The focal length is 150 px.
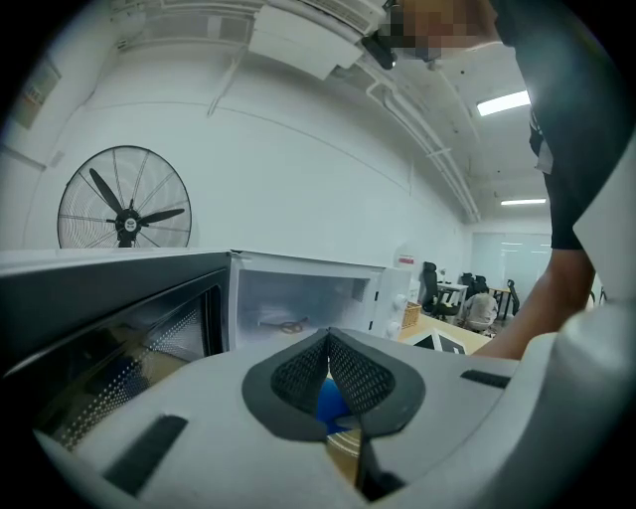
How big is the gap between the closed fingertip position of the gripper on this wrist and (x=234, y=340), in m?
0.215

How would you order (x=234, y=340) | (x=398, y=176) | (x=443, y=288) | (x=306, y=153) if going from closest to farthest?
(x=234, y=340)
(x=306, y=153)
(x=398, y=176)
(x=443, y=288)

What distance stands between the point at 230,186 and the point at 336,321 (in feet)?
3.843

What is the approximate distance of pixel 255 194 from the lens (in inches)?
42.60

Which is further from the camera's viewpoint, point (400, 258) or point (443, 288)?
point (443, 288)

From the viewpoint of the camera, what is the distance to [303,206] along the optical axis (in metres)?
1.276

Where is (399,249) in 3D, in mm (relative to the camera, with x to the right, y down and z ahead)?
(1014, -66, 1835)

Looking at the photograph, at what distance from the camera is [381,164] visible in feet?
5.587

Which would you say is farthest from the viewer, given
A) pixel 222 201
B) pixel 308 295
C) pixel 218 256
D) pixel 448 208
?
pixel 448 208

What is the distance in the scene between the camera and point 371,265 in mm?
338

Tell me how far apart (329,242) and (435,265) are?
7.071 feet

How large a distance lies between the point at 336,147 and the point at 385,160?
787mm

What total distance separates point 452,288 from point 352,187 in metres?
2.383

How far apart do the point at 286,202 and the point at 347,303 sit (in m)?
1.047

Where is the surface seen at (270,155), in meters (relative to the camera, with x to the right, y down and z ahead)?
(-0.432, -0.830, 1.098)

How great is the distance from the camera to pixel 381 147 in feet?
5.575

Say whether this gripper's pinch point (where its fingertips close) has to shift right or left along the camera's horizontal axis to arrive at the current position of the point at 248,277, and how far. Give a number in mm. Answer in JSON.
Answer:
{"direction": "left", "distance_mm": 247}

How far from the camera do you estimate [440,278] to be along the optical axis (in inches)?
98.34

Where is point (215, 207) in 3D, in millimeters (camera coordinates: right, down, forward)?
(-792, -347, 951)

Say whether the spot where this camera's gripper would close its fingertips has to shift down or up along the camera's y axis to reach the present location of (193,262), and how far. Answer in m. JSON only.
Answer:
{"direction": "up", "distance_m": 0.046}

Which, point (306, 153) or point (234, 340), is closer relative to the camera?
point (234, 340)

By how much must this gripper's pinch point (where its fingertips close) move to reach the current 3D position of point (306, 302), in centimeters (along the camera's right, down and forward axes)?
(-6.3, 11.9, 40.7)

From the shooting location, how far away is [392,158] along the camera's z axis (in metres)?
1.809

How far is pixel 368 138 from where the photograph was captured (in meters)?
1.589

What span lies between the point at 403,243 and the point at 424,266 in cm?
92.3

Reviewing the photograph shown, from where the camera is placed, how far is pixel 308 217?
1.304m
